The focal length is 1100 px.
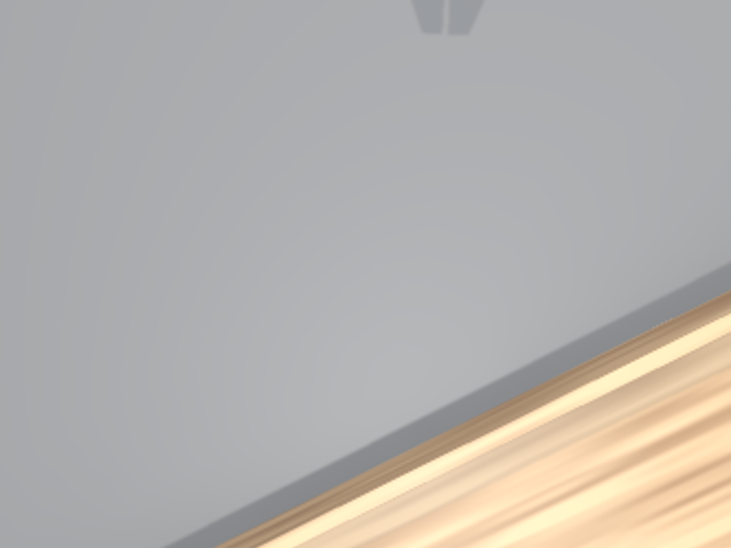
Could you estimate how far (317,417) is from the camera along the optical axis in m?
0.236

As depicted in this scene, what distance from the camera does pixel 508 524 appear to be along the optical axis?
236mm

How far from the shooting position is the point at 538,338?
0.230 meters

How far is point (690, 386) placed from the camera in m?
0.227

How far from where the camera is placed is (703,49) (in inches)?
8.50

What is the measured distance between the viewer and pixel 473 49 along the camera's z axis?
0.219m

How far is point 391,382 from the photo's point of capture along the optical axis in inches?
9.20
